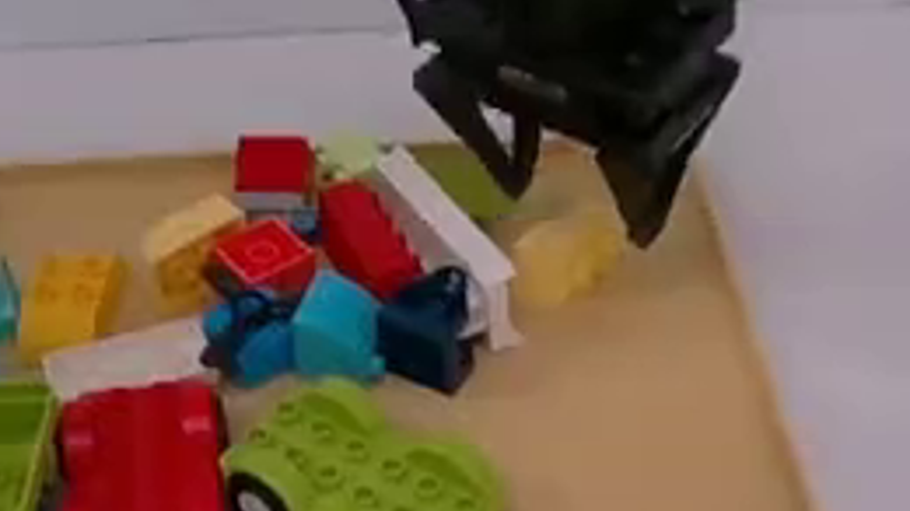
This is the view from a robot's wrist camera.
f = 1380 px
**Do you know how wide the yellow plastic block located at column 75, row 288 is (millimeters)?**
37 millimetres

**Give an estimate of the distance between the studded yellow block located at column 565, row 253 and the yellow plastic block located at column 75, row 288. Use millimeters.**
203 millimetres

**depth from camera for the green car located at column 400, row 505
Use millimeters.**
476 millimetres

